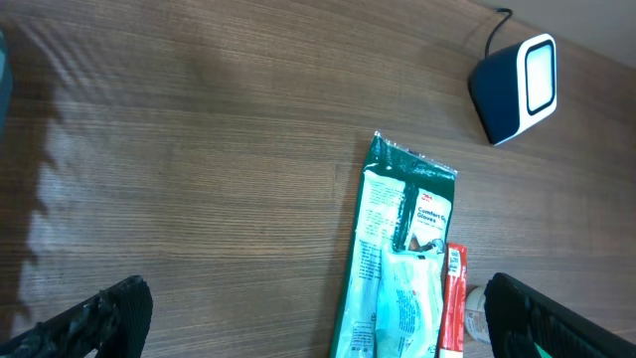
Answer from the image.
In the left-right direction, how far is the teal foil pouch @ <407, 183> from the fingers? right by 10.2 centimeters
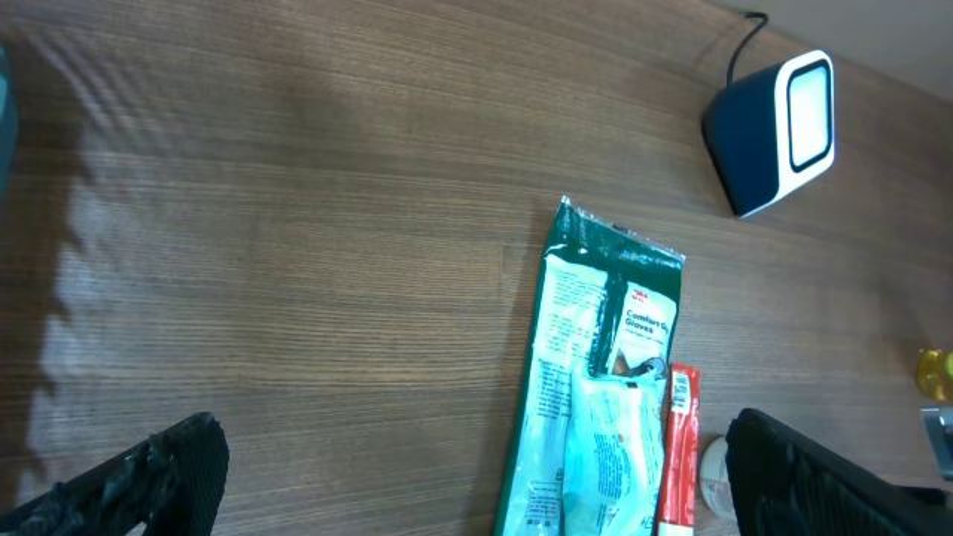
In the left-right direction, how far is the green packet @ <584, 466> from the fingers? right by 6.9 centimeters
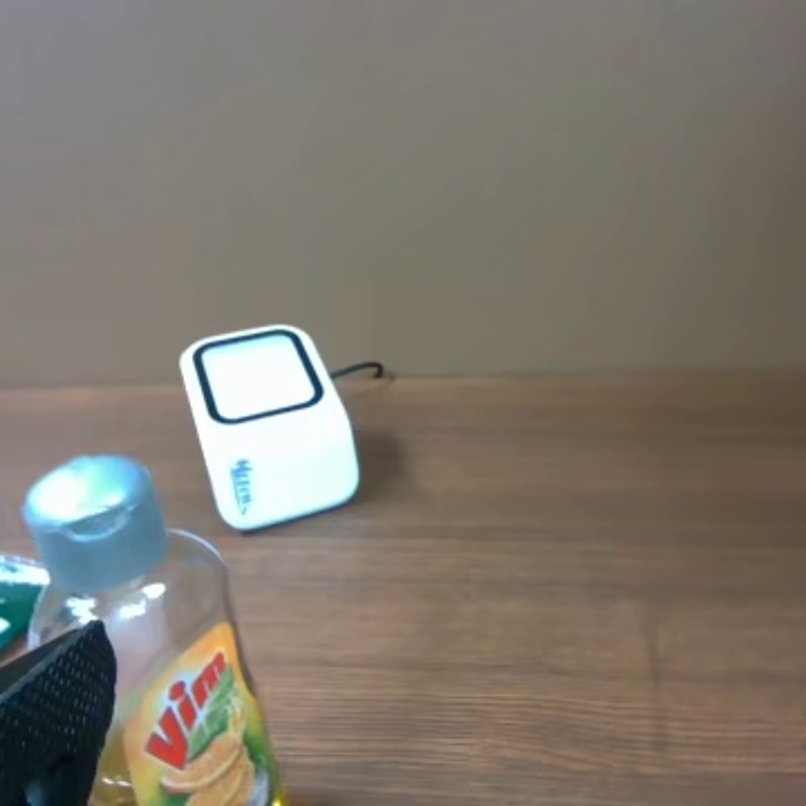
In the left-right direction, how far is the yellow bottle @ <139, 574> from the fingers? left by 8.6 centimeters
